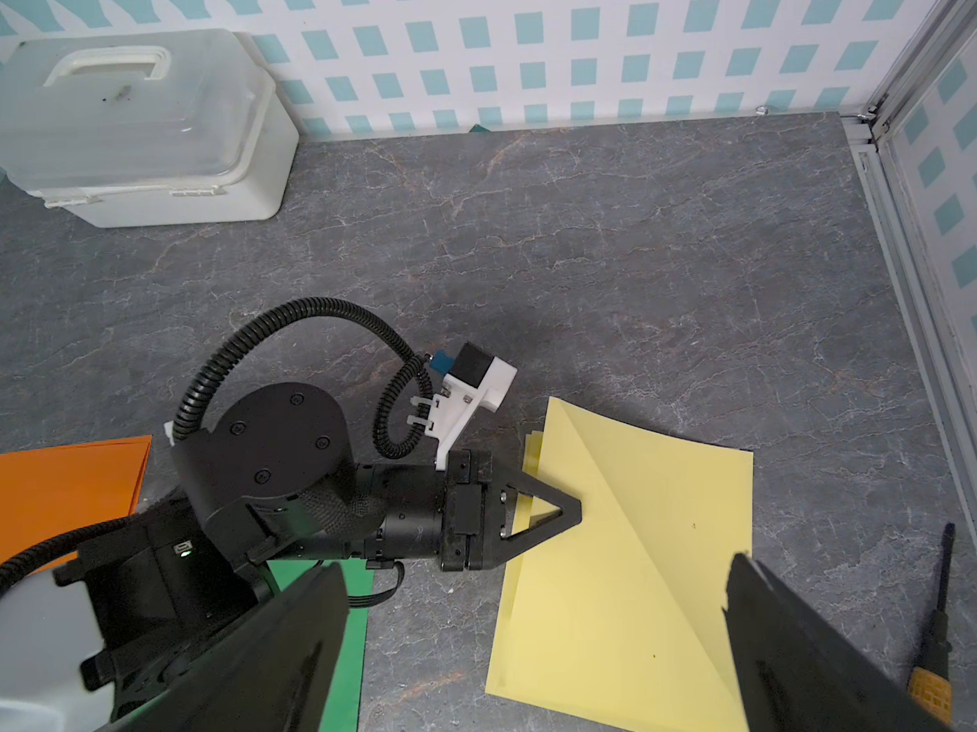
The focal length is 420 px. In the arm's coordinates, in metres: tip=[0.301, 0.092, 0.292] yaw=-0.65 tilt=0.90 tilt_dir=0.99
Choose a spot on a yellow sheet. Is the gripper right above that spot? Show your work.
Yellow sheet: pixel (609, 649)
Spot straight below the gripper: (559, 578)
Gap right in the picture ~ 0.039 m
Gap up in the picture ~ -0.046 m
Picture right, in the arm's axes = (cos(yaw), sin(yaw)) = (cos(-0.65), sin(-0.65)) = (0.796, -0.605)
Picture up, in the arm's axes = (-sin(yaw), cos(yaw)) = (0.605, 0.796)
Move = gap right * picture right + gap up * picture up = 0.039 * (0.796, -0.605) + (-0.046) * (0.605, 0.796) = (0.003, -0.060) m
Goal = tip + move = (0.301, 0.092) + (0.003, -0.060) = (0.304, 0.032) m
Distance to move = sqrt(0.003**2 + (-0.060)**2) = 0.060 m
Lined up (within 0.02 m)? 0.060 >= 0.02, so no
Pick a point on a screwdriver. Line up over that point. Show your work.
Screwdriver: pixel (931, 691)
Spot straight below the gripper: (559, 578)
Gap right in the picture ~ 0.260 m
Gap up in the picture ~ -0.064 m
Picture right, in the arm's axes = (cos(yaw), sin(yaw)) = (cos(-0.65), sin(-0.65)) = (0.796, -0.605)
Picture up, in the arm's axes = (-sin(yaw), cos(yaw)) = (0.605, 0.796)
Move = gap right * picture right + gap up * picture up = 0.260 * (0.796, -0.605) + (-0.064) * (0.605, 0.796) = (0.168, -0.208) m
Goal = tip + move = (0.301, 0.092) + (0.168, -0.208) = (0.469, -0.116) m
Distance to move = sqrt(0.168**2 + (-0.208)**2) = 0.267 m
Lined up before moving (within 0.02 m)? 0.267 >= 0.02, so no
